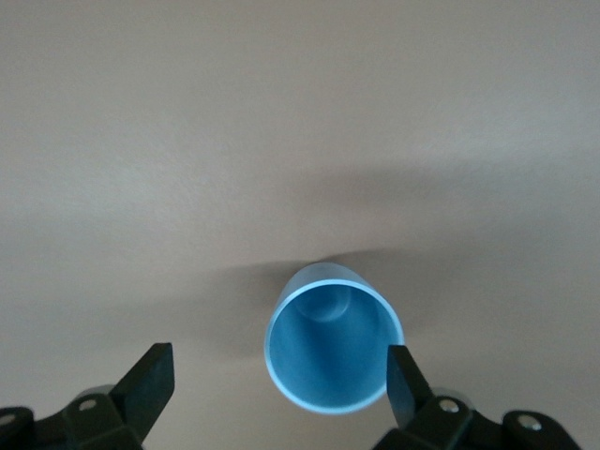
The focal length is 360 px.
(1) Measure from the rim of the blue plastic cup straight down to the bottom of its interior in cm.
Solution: 10.0
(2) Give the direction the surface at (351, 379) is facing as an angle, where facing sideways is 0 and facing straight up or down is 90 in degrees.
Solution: 9
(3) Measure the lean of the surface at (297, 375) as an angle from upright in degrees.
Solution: 4
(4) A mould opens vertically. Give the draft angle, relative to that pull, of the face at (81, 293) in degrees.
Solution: 90
